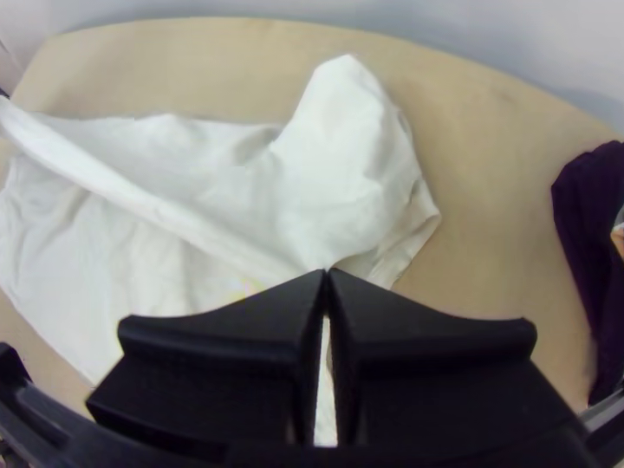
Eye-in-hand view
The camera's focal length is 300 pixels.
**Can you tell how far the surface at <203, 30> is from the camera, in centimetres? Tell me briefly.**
29.8 centimetres, roughly.

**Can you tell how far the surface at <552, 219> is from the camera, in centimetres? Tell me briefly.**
Depth: 22.7 centimetres.

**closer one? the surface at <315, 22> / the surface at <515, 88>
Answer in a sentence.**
The surface at <515, 88> is nearer.

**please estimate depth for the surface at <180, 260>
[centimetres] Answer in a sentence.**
The depth is 24.6 centimetres.

